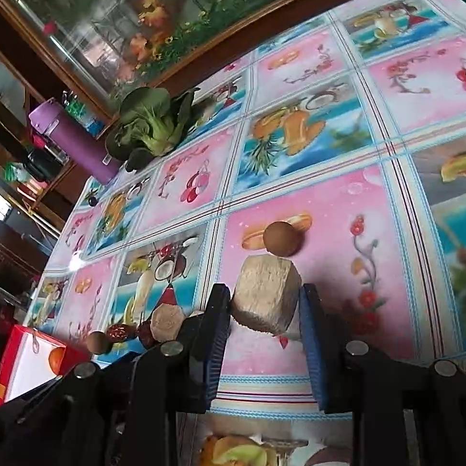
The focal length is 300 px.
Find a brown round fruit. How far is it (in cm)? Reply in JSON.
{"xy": [282, 240], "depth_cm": 17.2}
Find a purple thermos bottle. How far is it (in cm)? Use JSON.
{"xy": [49, 119], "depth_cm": 42.8}
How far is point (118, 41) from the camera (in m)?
1.10
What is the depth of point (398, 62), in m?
0.25
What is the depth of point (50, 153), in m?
1.48
